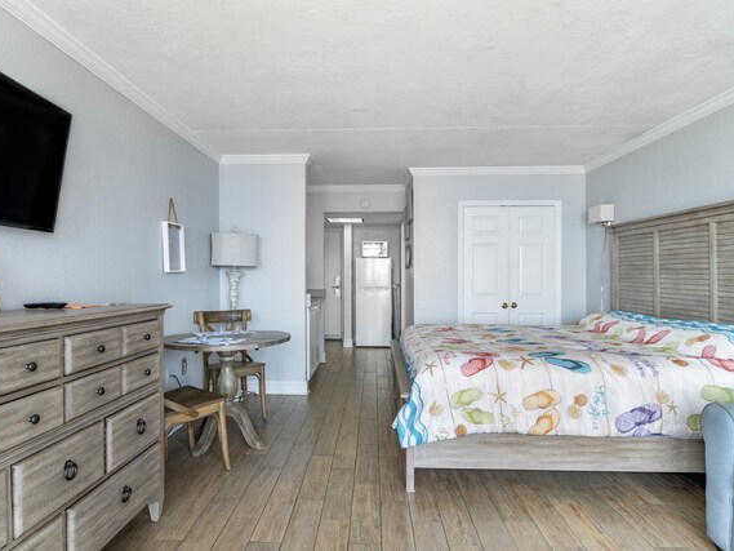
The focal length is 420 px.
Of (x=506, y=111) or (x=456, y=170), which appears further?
(x=456, y=170)

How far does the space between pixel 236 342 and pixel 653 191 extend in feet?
11.5

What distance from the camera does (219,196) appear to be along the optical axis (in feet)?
13.9

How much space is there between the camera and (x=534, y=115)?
3167 mm

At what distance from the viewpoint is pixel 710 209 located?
2907 millimetres

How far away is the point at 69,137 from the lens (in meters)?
2.08

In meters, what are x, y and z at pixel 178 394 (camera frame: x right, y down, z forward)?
(-1.22, 0.76, 2.70)

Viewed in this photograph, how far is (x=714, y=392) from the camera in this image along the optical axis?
2.27 metres

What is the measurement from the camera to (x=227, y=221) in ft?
14.0

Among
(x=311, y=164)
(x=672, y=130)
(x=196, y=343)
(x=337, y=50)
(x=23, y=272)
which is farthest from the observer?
(x=311, y=164)

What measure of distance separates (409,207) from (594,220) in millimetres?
1936

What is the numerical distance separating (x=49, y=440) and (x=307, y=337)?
3018 mm

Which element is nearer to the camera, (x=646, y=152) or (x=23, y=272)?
(x=23, y=272)

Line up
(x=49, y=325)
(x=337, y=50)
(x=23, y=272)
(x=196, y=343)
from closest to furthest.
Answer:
1. (x=49, y=325)
2. (x=23, y=272)
3. (x=337, y=50)
4. (x=196, y=343)

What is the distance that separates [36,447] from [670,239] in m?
3.98

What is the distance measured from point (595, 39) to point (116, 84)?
8.67 feet

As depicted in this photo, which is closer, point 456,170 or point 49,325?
point 49,325

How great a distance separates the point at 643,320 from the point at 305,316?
2868 mm

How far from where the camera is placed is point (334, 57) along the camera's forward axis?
228 cm

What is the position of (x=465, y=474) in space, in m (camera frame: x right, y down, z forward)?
(0.59, 1.21, 2.61)

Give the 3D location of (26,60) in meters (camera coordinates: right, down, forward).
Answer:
(-1.53, -0.97, 1.85)

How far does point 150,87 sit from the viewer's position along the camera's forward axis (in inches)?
103

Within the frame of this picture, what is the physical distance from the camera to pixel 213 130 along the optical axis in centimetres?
345
